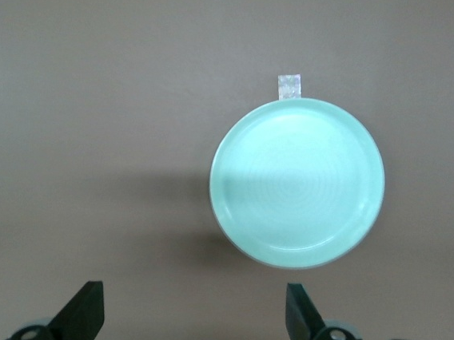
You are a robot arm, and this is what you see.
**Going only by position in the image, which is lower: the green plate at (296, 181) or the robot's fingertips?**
the robot's fingertips

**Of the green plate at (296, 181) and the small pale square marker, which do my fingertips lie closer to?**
green plate

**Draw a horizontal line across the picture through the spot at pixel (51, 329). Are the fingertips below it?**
no

